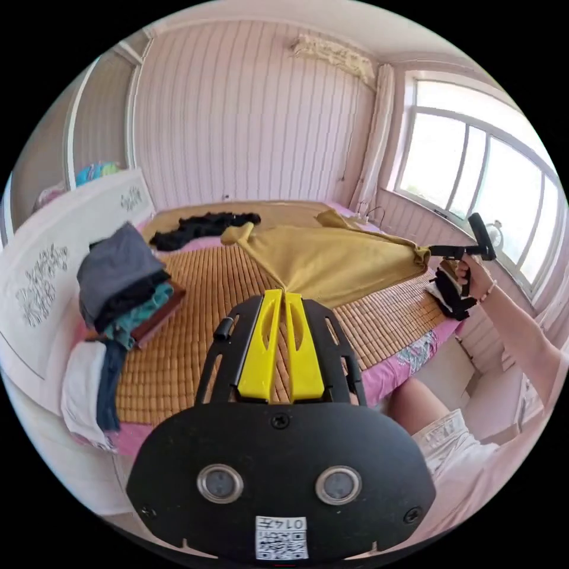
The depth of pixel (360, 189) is 2.21m.
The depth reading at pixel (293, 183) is 2.02m.
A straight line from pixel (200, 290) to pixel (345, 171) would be 2.62m long.
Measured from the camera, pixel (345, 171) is 2.08m away.
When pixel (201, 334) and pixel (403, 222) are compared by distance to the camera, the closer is pixel (201, 334).
